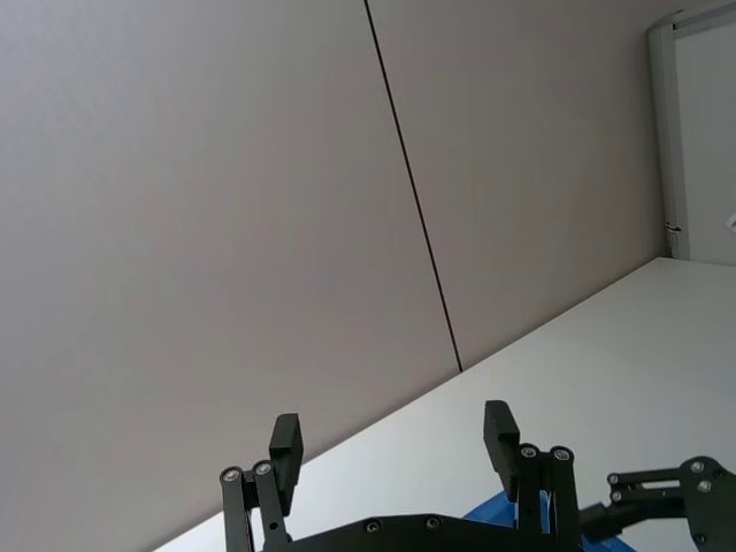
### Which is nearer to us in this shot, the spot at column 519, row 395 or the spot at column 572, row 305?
The spot at column 519, row 395 sits closer.

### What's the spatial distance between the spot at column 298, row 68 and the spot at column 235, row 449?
It's about 15.8 in.

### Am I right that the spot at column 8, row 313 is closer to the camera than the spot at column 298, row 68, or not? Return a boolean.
True

